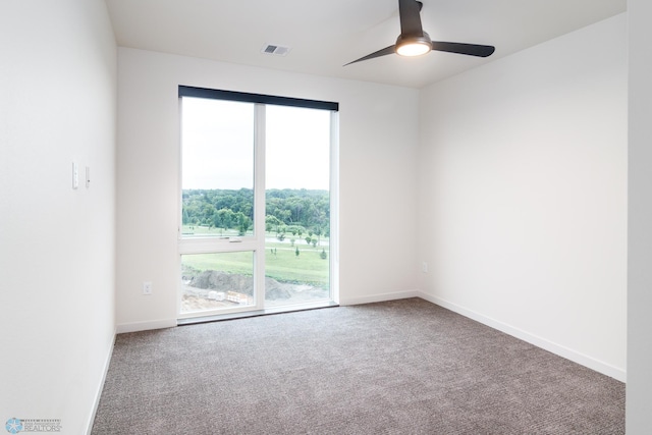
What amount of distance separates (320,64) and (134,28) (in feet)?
5.68

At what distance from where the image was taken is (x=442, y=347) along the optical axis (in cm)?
333

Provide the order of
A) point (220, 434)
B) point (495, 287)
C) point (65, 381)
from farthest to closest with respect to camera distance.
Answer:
point (495, 287) > point (220, 434) > point (65, 381)

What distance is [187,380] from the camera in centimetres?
272

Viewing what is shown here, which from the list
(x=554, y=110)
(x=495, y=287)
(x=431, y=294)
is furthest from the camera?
(x=431, y=294)

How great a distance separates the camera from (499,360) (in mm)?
3098

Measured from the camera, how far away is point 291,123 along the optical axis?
4.45 m

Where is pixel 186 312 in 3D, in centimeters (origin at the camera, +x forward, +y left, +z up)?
(403, 145, -99)

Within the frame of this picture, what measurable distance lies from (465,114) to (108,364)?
13.4 feet

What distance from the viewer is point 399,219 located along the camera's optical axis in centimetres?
489

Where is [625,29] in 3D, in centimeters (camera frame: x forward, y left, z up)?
(279, -216, 136)

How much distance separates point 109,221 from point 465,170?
11.5 feet

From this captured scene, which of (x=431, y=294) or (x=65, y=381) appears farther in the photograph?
(x=431, y=294)

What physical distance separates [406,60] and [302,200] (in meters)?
1.87

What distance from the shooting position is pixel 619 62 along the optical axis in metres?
2.80

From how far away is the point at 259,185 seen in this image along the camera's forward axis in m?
4.24

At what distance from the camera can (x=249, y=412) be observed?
2.34m

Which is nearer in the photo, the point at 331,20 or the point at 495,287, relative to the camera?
the point at 331,20

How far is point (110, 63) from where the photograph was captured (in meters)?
3.05

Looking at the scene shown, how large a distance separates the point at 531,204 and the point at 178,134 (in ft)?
11.2

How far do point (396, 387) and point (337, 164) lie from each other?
2655 mm

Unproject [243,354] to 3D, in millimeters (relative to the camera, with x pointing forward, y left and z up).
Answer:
(3184, 676, -1125)

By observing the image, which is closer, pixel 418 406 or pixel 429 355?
pixel 418 406
